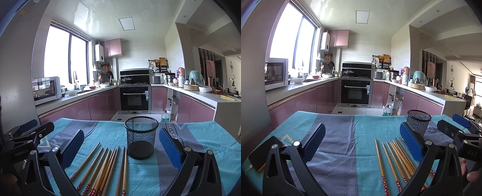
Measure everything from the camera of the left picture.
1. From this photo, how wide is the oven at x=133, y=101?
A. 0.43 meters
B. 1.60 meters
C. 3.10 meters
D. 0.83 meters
D.
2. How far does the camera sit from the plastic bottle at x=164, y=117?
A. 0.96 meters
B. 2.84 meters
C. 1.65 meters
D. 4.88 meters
C.
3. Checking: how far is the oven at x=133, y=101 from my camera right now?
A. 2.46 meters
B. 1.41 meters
A.
